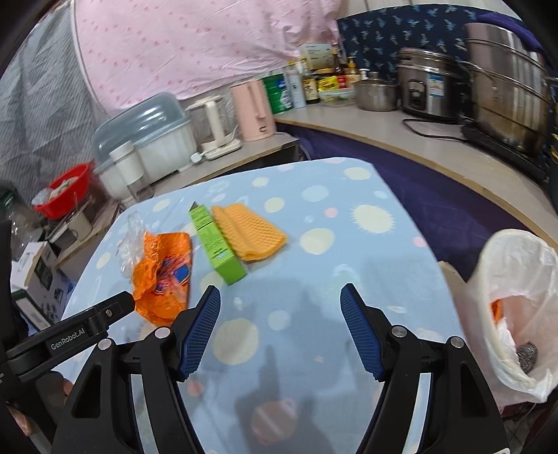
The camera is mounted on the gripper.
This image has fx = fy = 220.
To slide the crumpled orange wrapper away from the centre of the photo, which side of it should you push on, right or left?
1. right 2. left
1
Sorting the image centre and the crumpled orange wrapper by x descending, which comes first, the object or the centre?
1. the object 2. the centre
2
